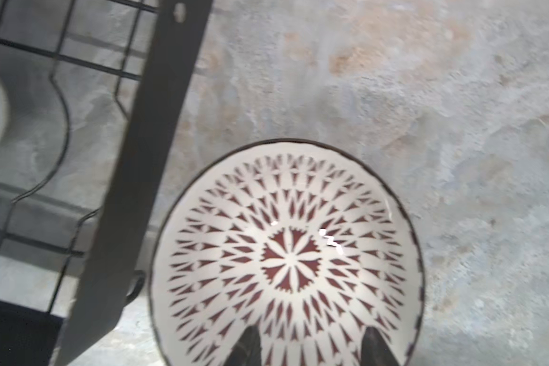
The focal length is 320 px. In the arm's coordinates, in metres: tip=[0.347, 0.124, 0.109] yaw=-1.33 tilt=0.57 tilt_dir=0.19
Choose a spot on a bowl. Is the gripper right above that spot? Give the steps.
Bowl: at (287, 273)
Spot straight below the gripper: (310, 277)
Offset right in the image ≈ -0.013 m
Offset up in the image ≈ 0.002 m
Image right, in the arm's axes = (cos(yaw), sin(yaw)) = (cos(-1.33), sin(-1.33)) = (0.238, -0.971)
Image up, in the arm's axes = (-sin(yaw), cos(yaw)) = (0.971, 0.238)
Move = offset right × image right + offset up × image up = -0.013 × (0.238, -0.971) + 0.002 × (0.971, 0.238) = (-0.001, 0.013) m
New position = tip + move = (0.347, 0.124) + (-0.001, 0.013) = (0.346, 0.137) m
Length of the move = √((-0.001)² + 0.013²) = 0.013 m
Lined up (within 0.02 m)? 0.013 < 0.02, so yes
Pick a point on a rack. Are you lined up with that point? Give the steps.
Rack: at (155, 125)
Spot straight below the gripper: (310, 277)
Offset right in the image ≈ -0.077 m
Offset up in the image ≈ 0.073 m
Image right, in the arm's axes = (cos(yaw), sin(yaw)) = (cos(-1.33), sin(-1.33)) = (0.238, -0.971)
Image up, in the arm's axes = (-sin(yaw), cos(yaw)) = (0.971, 0.238)
Move = offset right × image right + offset up × image up = -0.077 × (0.238, -0.971) + 0.073 × (0.971, 0.238) = (0.053, 0.092) m
New position = tip + move = (0.347, 0.124) + (0.053, 0.092) = (0.400, 0.216) m
Length of the move = √(0.053² + 0.092²) = 0.106 m
Lined up (within 0.02 m)? 0.106 ≥ 0.02, so no
